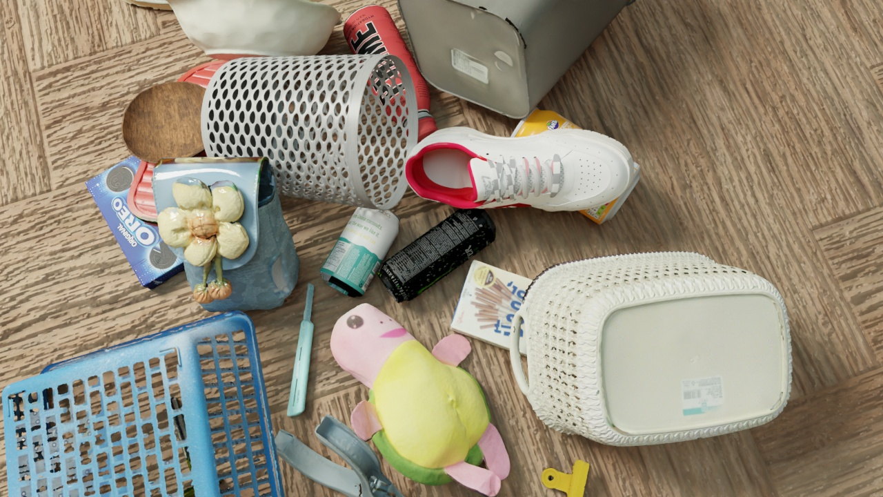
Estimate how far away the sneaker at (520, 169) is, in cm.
65.5
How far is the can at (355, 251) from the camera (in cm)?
70.7
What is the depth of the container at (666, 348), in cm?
61.6
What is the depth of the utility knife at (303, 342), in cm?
69.9
